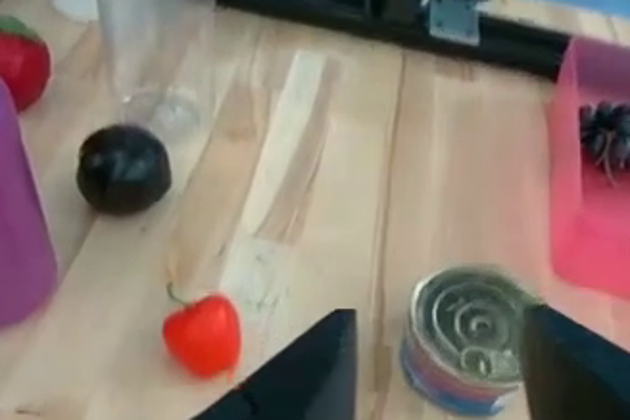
Operator: Camera view: the tin can seen at x=465, y=340 left or right of the gripper?
Robot: right
Operator: Camera view: the small red tomato seen at x=206, y=334 left or right of the gripper?
Robot: left
Operator: Tool tip moves 0.4m along its heading. Still short of the tin can seen at x=465, y=340 afterwards?
Robot: nope
Operator: After a 0.1m push forward along its pointing axis, is the end effector still shy of the small red tomato seen at x=206, y=334?
Robot: yep
